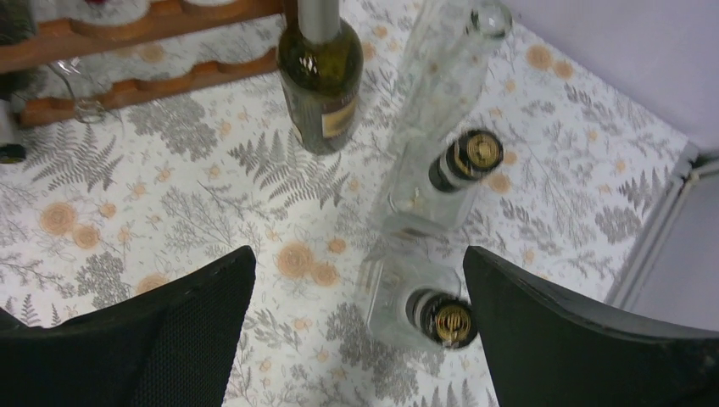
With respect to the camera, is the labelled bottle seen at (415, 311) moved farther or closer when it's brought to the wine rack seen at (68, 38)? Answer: farther
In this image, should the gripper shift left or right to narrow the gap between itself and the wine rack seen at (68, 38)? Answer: left
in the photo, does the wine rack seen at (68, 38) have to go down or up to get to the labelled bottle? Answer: down
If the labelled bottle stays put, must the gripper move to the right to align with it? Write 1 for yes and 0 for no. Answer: 1
